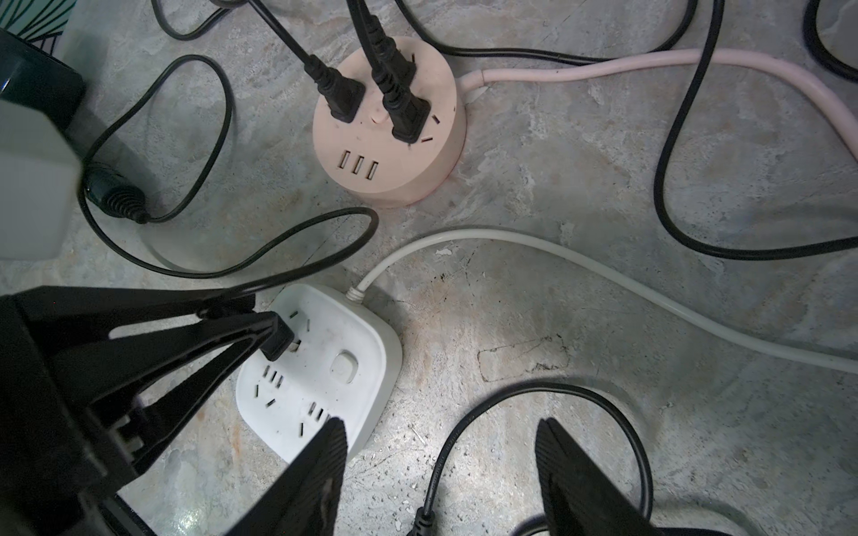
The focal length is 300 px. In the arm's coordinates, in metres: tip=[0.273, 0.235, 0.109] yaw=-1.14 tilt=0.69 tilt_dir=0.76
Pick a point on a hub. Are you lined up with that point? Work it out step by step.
Hub: at (343, 395)
Spot straight below the gripper: (480, 380)
Error right in the picture ≈ -0.080 m
Error up in the picture ≈ -0.007 m
Picture right, in the arm's axes = (cos(yaw), sin(yaw)) = (cos(-1.14), sin(-1.14)) = (0.418, -0.909)
Picture up, in the arm's axes = (-sin(yaw), cos(yaw)) = (0.909, 0.418)
Move = error right × picture right + error up × picture up = -0.080 × (0.418, -0.909) + (-0.007) × (0.909, 0.418) = (-0.040, 0.070) m
Target = tip + move = (0.273, 0.235) + (-0.040, 0.070) = (0.233, 0.305) m
Distance to move = √((-0.040)² + 0.070²) = 0.081 m
Lined up (within 0.02 m)? 0.081 ≥ 0.02, so no
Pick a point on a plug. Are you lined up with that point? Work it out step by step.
Plug: at (342, 97)
Spot straight below the gripper: (480, 380)
Error right in the picture ≈ -0.082 m
Error up in the picture ≈ 0.172 m
Picture right, in the arm's axes = (cos(yaw), sin(yaw)) = (cos(-1.14), sin(-1.14)) = (0.418, -0.909)
Picture up, in the arm's axes = (-sin(yaw), cos(yaw)) = (0.909, 0.418)
Move = error right × picture right + error up × picture up = -0.082 × (0.418, -0.909) + 0.172 × (0.909, 0.418) = (0.122, 0.146) m
Target = tip + move = (0.273, 0.235) + (0.122, 0.146) = (0.395, 0.381) m
Distance to move = √(0.122² + 0.146²) = 0.190 m
Lined up (within 0.02 m)? 0.190 ≥ 0.02, so no
